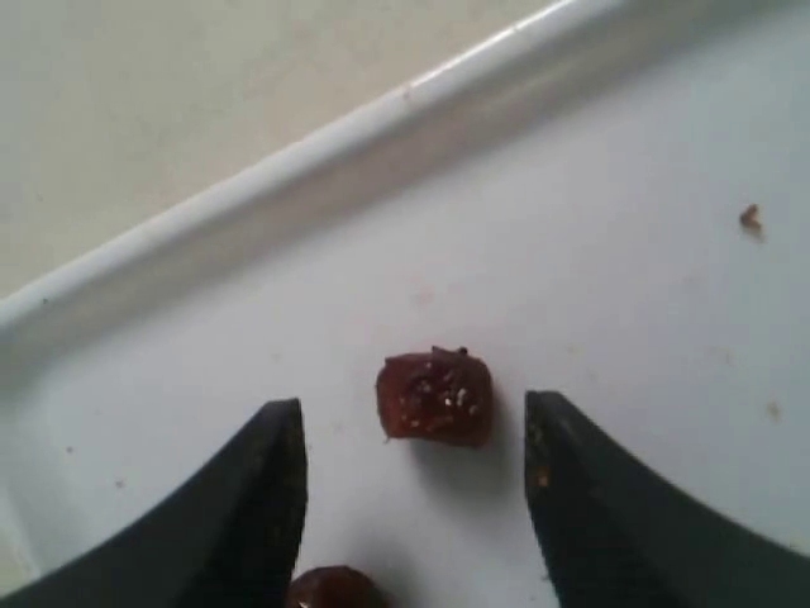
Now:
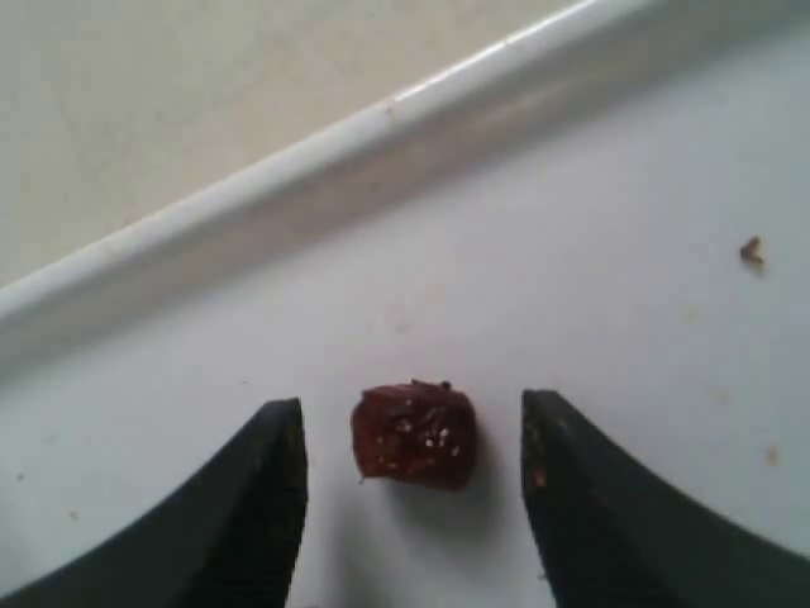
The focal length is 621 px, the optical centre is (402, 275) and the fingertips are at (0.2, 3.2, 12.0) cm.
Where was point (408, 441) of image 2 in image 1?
[428, 400]
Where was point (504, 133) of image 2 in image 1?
[513, 114]
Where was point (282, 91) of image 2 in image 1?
[307, 82]
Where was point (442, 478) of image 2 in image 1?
[460, 435]
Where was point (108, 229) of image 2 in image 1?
[146, 215]
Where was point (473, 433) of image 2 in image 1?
[489, 395]
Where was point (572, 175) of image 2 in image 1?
[578, 152]
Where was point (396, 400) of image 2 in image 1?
[417, 364]
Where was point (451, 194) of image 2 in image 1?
[464, 174]
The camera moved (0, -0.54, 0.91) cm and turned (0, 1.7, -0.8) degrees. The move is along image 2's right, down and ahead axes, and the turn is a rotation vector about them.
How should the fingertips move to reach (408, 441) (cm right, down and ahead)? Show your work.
Same point in image 1: (428, 400)
Lens distortion: small
With the camera's turn undone = (428, 400) rotated by (0, -1.7, 0.8) degrees = (408, 400)
Shift in y = 400 − 441 = -41 px
Pixels from centre = 400 − 275 = 125 px
Depth = (focal length × move down − pixels from centre × move ahead) ÷ shift = (621 × (-0.54) − 125 × 0.91) ÷ (-41) = (-335.34 − 113.75) ÷ (-41) = -449.09 ÷ (-41) = 11.0 cm
Right of the camera = (x − centre x) × depth ÷ focal length = (408 − 402) × 11.0 ÷ 621 = 0.1 cm
Down from the camera = (y − centre y) × depth ÷ focal length = (441 − 275) × 11.0 ÷ 621 = 2.9 cm
Offset = (right, down, depth) − fingertips = (0.1, 2.9, 11.0) − (0.2, 3.2, 12.0) = (-0.1, -0.3, -1.0) cm
Is that point where the fingertips would close? yes
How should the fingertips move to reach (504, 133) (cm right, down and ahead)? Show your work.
Same point in image 1: (513, 114)
Lens distortion: small, but there's too little parallax to triangulate reliably
Estimated depth ≈ 12.4 cm
Right of the camera = (x − centre x) × depth ÷ focal length = (504 − 402) × 12.4 ÷ 621 = 2.0 cm
Down from the camera = (y − centre y) × depth ÷ focal length = (133 − 275) × 12.4 ÷ 621 = -2.8 cm
Offset = (right, down, depth) − fingertips = (2.0, -2.8, 12.4) − (0.2, 3.2, 12.0) = (1.8, -6.0, 0.4) cm
Is that point where the fingertips would close? no
